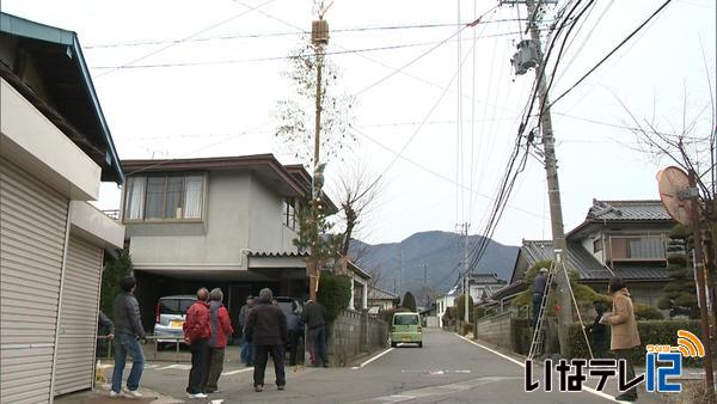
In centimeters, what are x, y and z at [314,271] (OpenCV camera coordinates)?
(-116, 186, 1728)

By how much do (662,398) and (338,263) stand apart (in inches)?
422

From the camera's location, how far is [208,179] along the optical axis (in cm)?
2206

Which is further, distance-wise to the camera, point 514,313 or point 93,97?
point 514,313

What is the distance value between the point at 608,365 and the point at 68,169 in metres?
7.40

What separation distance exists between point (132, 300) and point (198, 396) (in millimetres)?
1791

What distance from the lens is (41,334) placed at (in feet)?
25.9

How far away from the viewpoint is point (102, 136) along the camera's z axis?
11.2m

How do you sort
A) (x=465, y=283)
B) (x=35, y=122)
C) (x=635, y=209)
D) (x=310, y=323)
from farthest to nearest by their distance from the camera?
(x=465, y=283) → (x=635, y=209) → (x=310, y=323) → (x=35, y=122)

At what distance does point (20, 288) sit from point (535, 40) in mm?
14231

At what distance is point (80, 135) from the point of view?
32.0 ft

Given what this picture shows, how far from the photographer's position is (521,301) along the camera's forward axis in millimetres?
23969

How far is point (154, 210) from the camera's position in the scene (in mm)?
22312

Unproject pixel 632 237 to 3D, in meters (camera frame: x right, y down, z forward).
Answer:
(13.17, 1.69, 31.22)

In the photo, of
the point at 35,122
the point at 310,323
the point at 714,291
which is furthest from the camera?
the point at 310,323

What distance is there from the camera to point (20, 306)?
7355 millimetres

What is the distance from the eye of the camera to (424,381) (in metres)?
12.6

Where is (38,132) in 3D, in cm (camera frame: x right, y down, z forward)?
(-336, -74, 684)

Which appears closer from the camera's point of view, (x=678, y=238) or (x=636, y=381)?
(x=636, y=381)

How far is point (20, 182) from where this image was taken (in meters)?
7.28

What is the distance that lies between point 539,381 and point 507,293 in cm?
2944

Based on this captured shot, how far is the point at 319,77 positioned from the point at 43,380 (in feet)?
41.8

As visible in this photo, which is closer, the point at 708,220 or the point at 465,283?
the point at 708,220
